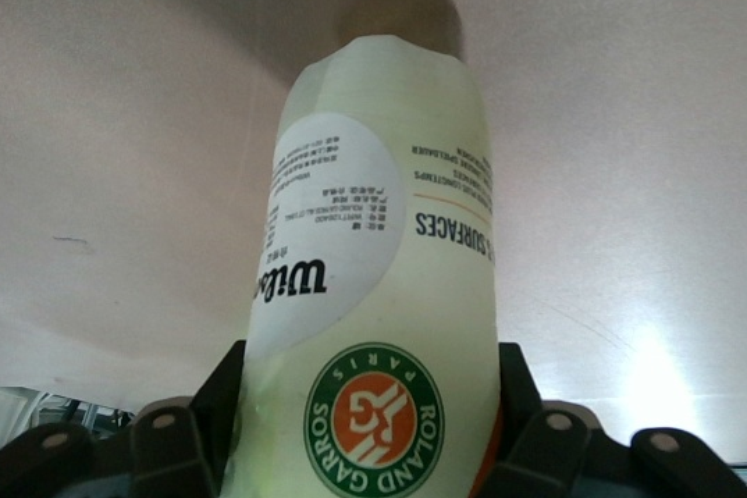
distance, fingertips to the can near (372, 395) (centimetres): 5.9
